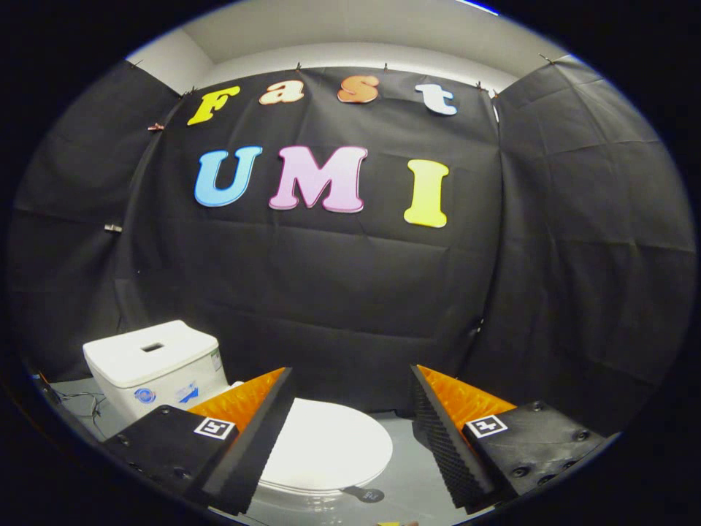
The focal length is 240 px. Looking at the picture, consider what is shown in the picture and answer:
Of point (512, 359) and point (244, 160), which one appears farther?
point (244, 160)

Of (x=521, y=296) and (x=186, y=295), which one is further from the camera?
(x=186, y=295)

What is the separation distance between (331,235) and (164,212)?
881mm

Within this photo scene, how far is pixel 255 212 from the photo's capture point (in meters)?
0.87

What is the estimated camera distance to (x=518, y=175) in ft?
2.39

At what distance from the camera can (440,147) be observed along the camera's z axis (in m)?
0.82

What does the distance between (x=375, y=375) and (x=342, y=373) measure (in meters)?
0.14

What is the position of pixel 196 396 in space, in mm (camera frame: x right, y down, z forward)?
(-382, 371, 385)

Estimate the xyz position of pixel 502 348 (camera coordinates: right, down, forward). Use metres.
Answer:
(0.612, 0.396, 0.743)

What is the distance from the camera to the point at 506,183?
2.596 feet

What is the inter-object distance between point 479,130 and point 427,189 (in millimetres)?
510

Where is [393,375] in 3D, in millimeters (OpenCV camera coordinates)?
(188, 563, 908)

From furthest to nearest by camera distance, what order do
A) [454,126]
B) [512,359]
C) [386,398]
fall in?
[386,398]
[454,126]
[512,359]

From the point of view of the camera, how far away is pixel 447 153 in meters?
0.82

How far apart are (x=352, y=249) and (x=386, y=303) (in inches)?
10.53

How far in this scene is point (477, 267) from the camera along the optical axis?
2.786 feet

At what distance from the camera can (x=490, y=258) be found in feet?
2.77

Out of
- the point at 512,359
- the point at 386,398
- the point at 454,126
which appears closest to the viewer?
the point at 512,359

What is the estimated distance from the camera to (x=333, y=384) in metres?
0.93

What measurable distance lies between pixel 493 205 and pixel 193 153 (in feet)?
4.76

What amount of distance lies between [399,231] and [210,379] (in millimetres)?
832

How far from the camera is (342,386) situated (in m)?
0.93
